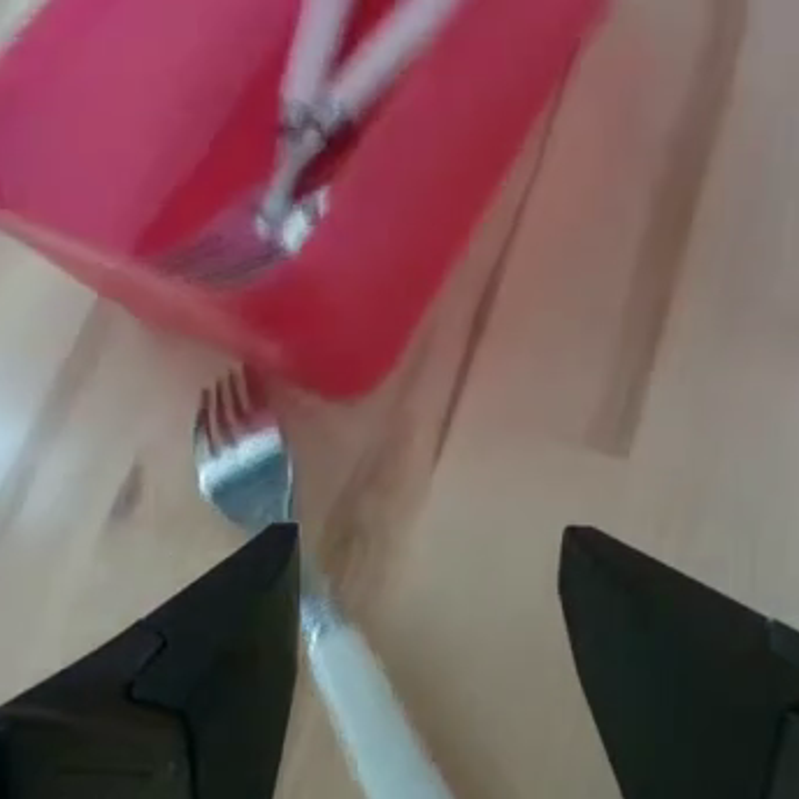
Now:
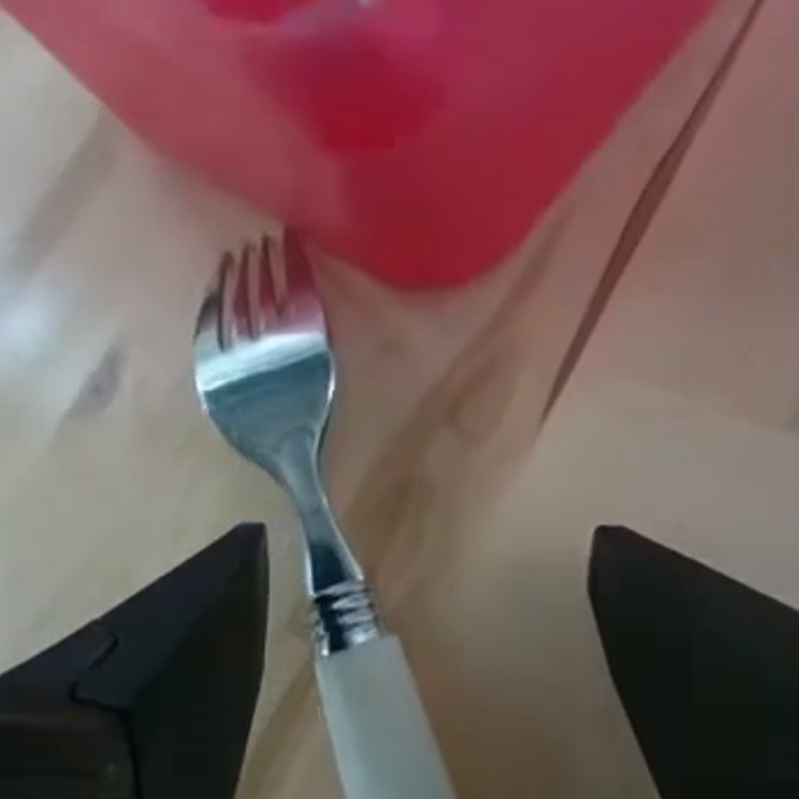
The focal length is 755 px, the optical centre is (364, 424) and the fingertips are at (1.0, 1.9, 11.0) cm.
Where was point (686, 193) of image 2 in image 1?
[507, 301]
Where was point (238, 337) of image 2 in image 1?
[223, 446]
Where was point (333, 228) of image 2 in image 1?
[276, 360]
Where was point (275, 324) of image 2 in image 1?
[246, 432]
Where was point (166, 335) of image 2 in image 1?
[169, 453]
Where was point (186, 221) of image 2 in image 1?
[171, 370]
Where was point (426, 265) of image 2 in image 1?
[340, 379]
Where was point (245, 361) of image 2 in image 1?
[230, 461]
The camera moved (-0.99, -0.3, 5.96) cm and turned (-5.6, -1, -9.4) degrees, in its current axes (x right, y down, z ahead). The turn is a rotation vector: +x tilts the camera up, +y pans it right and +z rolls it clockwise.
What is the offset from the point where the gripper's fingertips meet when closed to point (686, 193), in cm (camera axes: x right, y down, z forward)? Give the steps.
Match in image 1: (507, 301)
Lens distortion: small
Corrected for the turn = (507, 301) rotated by (5.6, 1, 9.4) degrees = (548, 250)
Parallax in x = 548 - 686 = -138 px
Pixels from centre = 548 - 364 = 184 px
Depth = (focal length · move right - pixels from centre · move ahead) / parallax = (755 · (-0.99) - 184 · 5.96) / (-138) = (-747.45 - 1096.64) / (-138) = -1844.09 / (-138) = 13.4 cm
Right of the camera = (x - centre x) · depth / focal length = (686 - 364) · 13.4 / 755 = 5.7 cm
Down from the camera = (y - centre y) · depth / focal length = (193 - 424) · 13.4 / 755 = -4.1 cm
From the fingertips = (right, down, depth) - fingertips = (5.7, -4.1, 13.4) - (1.0, 1.9, 11.0) = (4.7, -6.0, 2.4) cm
Between the fingers? no
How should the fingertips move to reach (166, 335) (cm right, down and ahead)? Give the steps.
Match in image 1: (169, 453)
Lens distortion: small
Corrected for the turn = (169, 453) rotated by (5.6, 1, 9.4) degrees = (186, 348)
Parallax in x = 186 - 166 = 20 px
Pixels from centre = 186 - 364 = -178 px
Depth = (focal length · move right - pixels from centre · move ahead) / parallax = (755 · (-0.99) - (-178) · 5.96) / 20 = (-747.45 - (-1060.88)) / 20 = 313.43 / 20 = 15.7 cm
Right of the camera = (x - centre x) · depth / focal length = (166 - 364) · 15.7 / 755 = -4.1 cm
Down from the camera = (y - centre y) · depth / focal length = (335 - 424) · 15.7 / 755 = -1.9 cm
From the fingertips = (right, down, depth) - fingertips = (-4.1, -1.9, 15.7) - (1.0, 1.9, 11.0) = (-5.1, -3.8, 4.7) cm
Between the fingers? no
